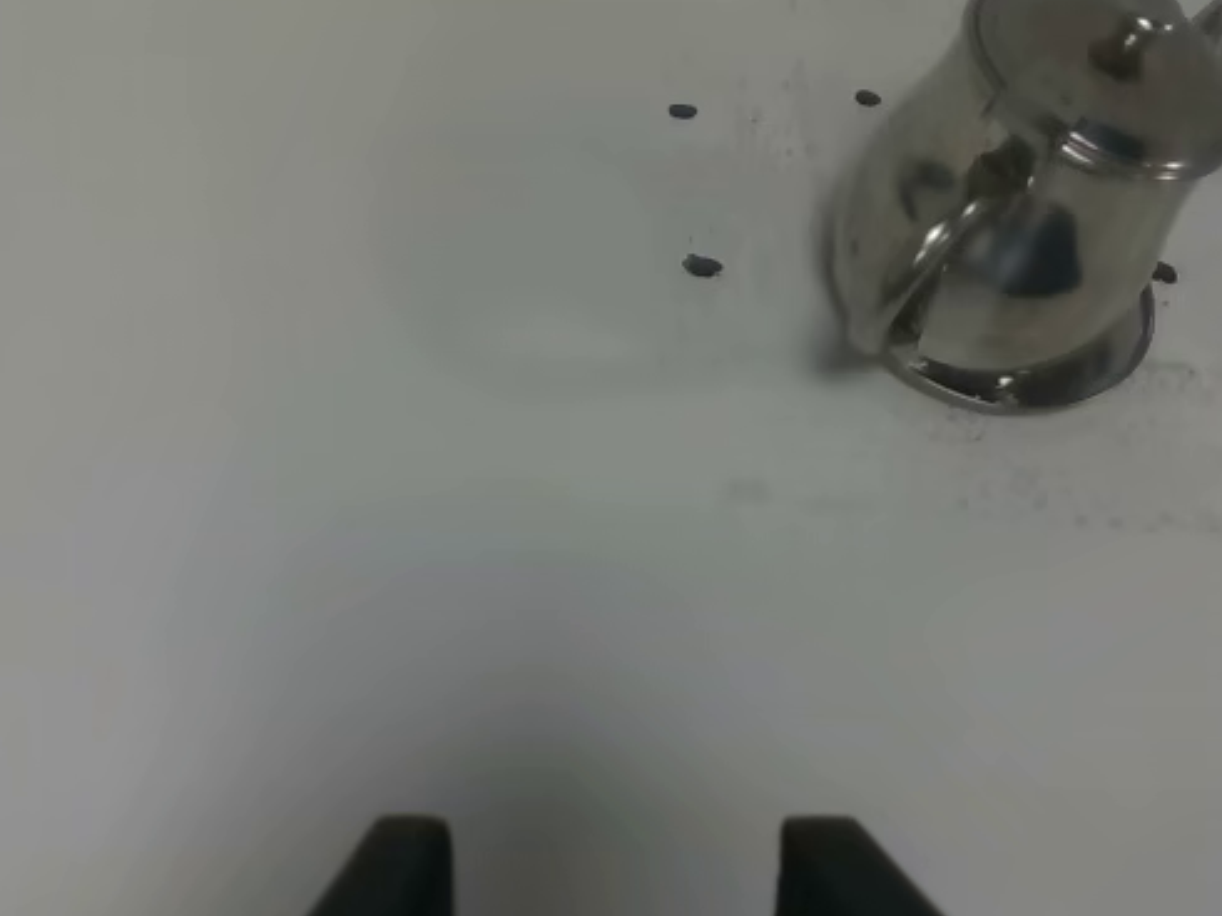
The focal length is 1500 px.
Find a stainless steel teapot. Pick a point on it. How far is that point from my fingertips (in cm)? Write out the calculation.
Where the fingertips would meet: pixel (622, 868), depth: about 12.4 cm
Stainless steel teapot: pixel (1009, 205), depth: about 37.2 cm
Ahead = object depth - fingertip depth = 37.2 - 12.4 = 24.8 cm
Right of the fingertips: about 10.1 cm
Down from the fingertips: about -10.2 cm
Straight-line distance = sqrt(ahead^2 + right^2 + down^2) = sqrt(24.8^2 + 10.1^2 + (-10.2)^2) = 28.7 cm
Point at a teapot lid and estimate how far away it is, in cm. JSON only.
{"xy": [1098, 63], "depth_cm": 36.2}
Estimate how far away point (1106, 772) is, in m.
0.37
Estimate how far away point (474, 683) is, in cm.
36.1
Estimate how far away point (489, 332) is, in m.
0.42
